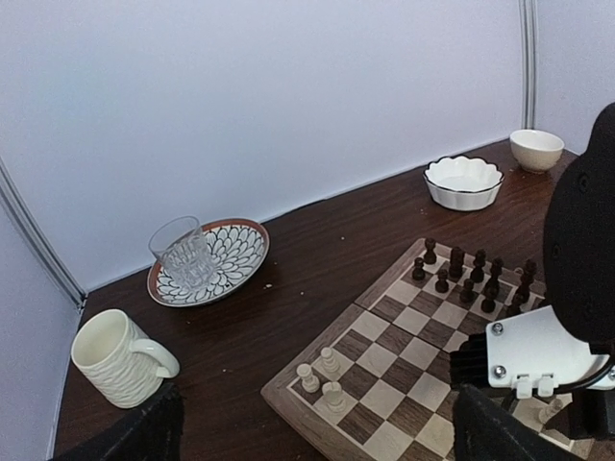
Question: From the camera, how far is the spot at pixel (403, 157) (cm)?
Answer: Around 66.6 cm.

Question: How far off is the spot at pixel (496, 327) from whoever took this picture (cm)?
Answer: The depth is 15.3 cm.

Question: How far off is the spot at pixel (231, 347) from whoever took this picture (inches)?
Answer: It's about 14.8 in away.

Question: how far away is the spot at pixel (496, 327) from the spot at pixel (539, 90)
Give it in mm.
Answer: Around 841 mm.

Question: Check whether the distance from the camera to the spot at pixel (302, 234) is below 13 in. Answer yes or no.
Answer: no

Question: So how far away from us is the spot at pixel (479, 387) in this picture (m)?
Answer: 0.141 m from the camera.

